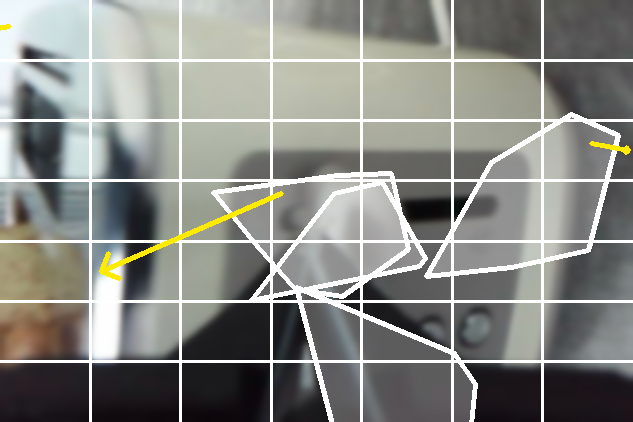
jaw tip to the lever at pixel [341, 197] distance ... 1 in
